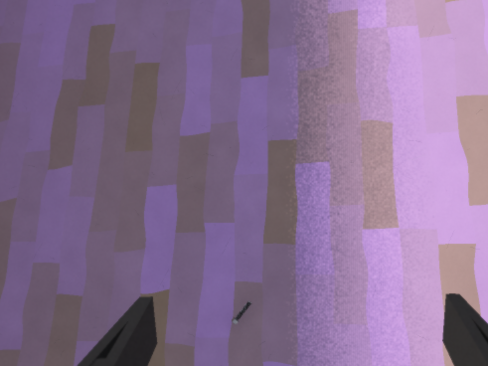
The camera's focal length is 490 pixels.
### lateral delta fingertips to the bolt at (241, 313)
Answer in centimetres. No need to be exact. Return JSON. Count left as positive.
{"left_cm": 4}

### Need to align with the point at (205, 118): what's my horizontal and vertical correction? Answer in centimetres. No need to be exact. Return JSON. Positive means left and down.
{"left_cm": 7, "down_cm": -1}

